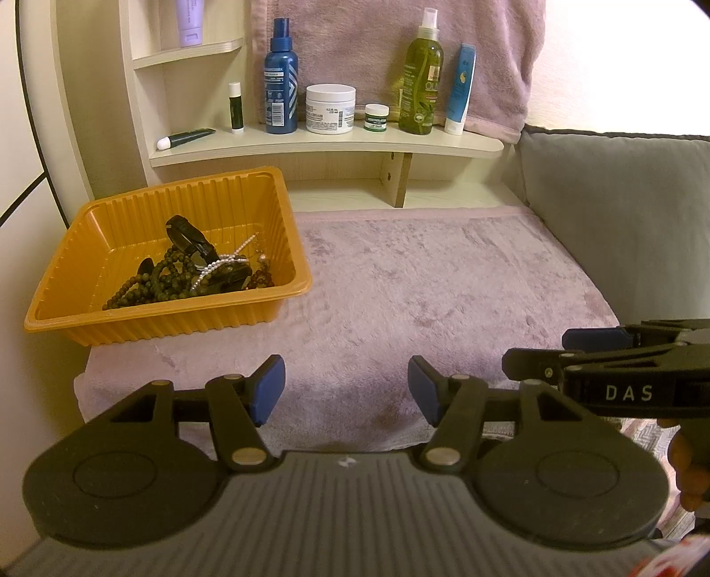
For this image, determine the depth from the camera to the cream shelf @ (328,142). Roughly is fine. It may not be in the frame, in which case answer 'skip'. About 38 centimeters.
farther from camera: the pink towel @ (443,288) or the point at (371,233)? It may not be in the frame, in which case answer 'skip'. That's the point at (371,233).
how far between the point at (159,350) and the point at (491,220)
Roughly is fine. Around 46 centimeters, point to point.
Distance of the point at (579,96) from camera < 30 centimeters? no
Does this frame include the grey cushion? yes
